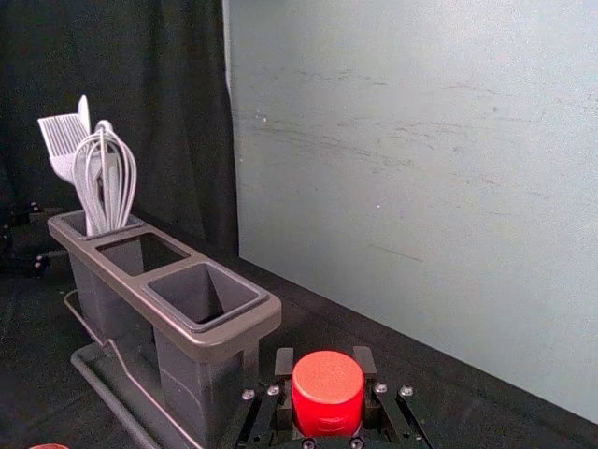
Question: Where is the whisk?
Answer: The whisk is in the far compartment of the utensil holder.

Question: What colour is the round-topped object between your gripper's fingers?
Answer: Red

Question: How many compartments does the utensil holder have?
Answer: Three

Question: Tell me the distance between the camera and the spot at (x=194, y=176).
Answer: 38.4 in

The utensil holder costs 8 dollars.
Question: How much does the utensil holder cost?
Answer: The utensil holder costs 8 dollars.

